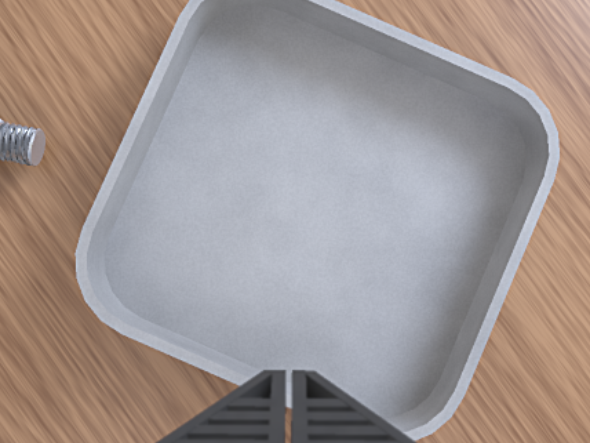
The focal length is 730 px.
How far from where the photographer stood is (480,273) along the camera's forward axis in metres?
0.27

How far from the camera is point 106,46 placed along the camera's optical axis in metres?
0.27

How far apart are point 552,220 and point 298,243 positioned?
0.10 meters

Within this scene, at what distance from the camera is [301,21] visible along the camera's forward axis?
27.0 cm

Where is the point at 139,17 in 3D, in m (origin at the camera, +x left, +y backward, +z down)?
(0.058, -0.273, -0.077)

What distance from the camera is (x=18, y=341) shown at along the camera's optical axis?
0.876ft

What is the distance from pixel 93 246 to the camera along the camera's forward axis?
0.813 feet

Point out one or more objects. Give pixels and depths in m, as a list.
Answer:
- tray (319, 200): 0.267 m

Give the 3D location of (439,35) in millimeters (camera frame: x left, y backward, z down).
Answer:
(-55, -273, -70)

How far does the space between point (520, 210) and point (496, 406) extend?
0.07 m

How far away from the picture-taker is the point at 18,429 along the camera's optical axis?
266 millimetres

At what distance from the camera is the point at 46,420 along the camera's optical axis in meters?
0.27

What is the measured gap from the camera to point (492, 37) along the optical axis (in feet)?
0.90
